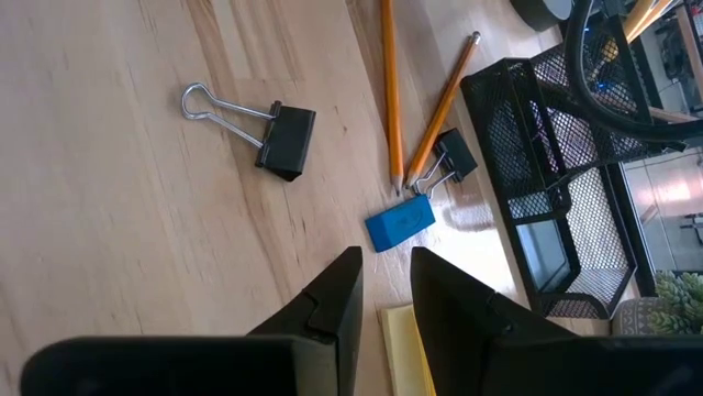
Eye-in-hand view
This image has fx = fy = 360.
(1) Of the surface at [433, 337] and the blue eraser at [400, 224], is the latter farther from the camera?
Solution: Yes
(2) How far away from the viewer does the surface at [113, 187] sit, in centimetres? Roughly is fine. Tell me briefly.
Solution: The surface at [113, 187] is at a depth of 12 centimetres.
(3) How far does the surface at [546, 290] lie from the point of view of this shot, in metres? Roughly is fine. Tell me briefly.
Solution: The camera sees the surface at [546, 290] at a depth of 0.30 metres.
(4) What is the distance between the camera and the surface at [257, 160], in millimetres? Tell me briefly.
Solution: In camera coordinates, the surface at [257, 160] has a depth of 156 millimetres.
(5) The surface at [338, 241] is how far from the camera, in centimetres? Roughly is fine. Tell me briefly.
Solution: The camera is separated from the surface at [338, 241] by 18 centimetres.
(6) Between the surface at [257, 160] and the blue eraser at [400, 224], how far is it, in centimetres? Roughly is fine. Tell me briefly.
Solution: The 3D distance between the blue eraser at [400, 224] and the surface at [257, 160] comes to 9 centimetres.
